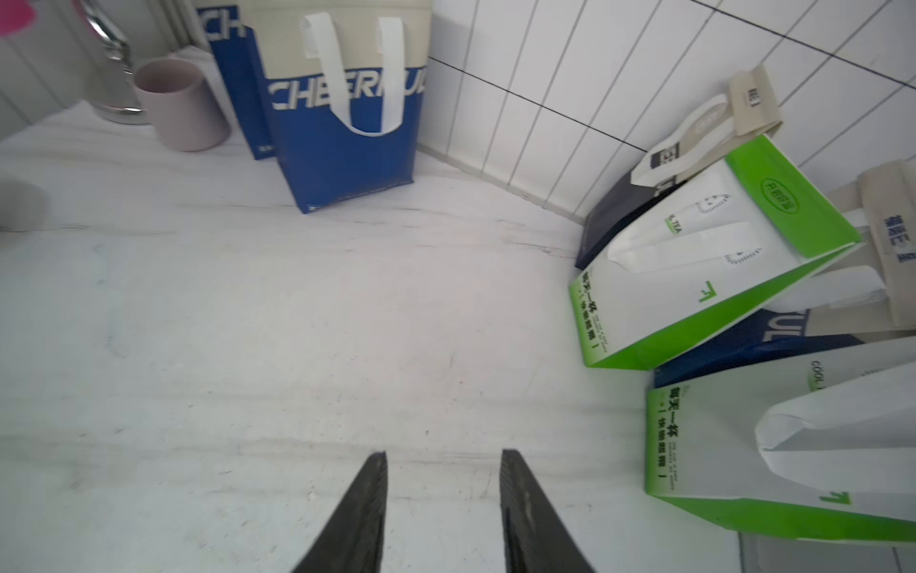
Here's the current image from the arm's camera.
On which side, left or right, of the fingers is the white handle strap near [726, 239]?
right
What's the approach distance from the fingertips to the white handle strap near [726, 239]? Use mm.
213 mm
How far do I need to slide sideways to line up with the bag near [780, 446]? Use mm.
264 mm to the right
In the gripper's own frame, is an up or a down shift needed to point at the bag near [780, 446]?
down
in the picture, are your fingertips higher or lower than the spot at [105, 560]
higher
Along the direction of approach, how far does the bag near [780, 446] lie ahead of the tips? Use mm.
113 mm
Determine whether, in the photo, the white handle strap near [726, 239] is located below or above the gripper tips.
above
